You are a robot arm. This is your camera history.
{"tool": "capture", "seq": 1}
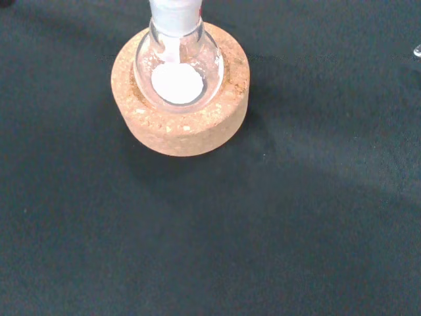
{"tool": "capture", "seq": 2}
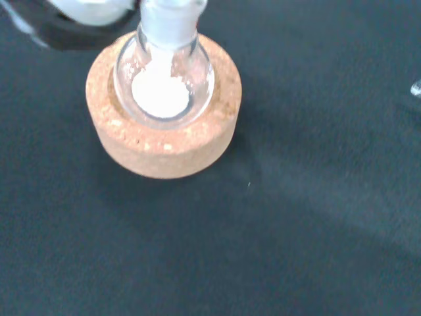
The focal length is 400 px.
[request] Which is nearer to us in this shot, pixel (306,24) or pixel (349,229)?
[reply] pixel (349,229)
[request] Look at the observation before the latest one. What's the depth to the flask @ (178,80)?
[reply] approx. 21.2 cm
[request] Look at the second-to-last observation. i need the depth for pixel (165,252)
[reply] approx. 21.4 cm
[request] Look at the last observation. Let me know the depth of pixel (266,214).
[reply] approx. 20.9 cm
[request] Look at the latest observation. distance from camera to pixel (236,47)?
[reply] approx. 25.8 cm
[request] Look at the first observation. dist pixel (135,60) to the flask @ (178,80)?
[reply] approx. 2.7 cm
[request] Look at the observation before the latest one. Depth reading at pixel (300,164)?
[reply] approx. 23.4 cm
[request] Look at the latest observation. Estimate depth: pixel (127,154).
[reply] approx. 19.6 cm
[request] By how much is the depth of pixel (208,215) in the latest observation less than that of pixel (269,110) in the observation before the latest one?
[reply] 4.4 cm
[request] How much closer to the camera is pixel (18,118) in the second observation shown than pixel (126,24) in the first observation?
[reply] 5.8 cm
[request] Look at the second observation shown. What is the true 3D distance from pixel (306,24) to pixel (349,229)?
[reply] approx. 14.2 cm
